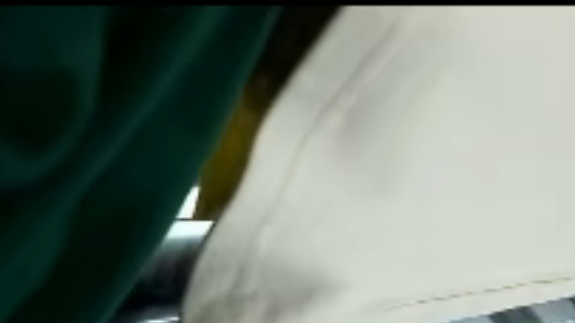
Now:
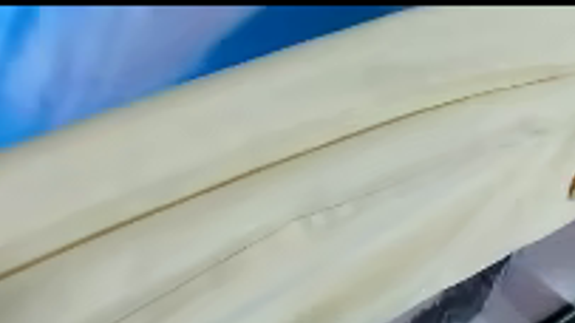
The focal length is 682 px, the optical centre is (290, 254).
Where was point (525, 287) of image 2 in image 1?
out of view
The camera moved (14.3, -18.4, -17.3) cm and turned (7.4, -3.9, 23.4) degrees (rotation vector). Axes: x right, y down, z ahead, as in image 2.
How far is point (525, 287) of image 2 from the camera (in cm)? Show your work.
In image 1: out of view, so can't triangulate
Depth by eye ≈ 52.3 cm
